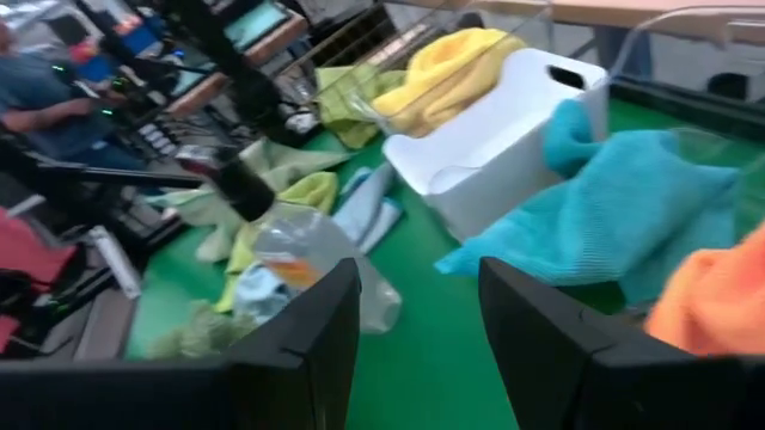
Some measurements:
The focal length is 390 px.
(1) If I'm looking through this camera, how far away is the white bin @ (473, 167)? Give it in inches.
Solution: It's 13.0 in away.
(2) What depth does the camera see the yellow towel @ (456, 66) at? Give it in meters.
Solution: The yellow towel @ (456, 66) sits about 0.441 m away.
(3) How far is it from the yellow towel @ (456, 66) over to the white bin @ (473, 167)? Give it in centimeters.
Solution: It comes to 17.0 cm.
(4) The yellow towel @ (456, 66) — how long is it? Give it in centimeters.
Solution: 16.2 cm.
